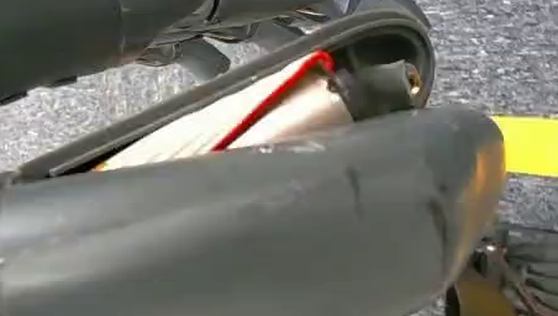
What's the z-distance of pixel (493,16) from the camera? (Unit: centimeters) No need to be exact.
Answer: 56
From this vantage point, how far off is pixel (537,117)? (Unit: centimeters) No need to be exact.
Answer: 55
From this vantage point, how far off is pixel (549,221)? (Unit: centimeters) No need to be exact.
Answer: 55
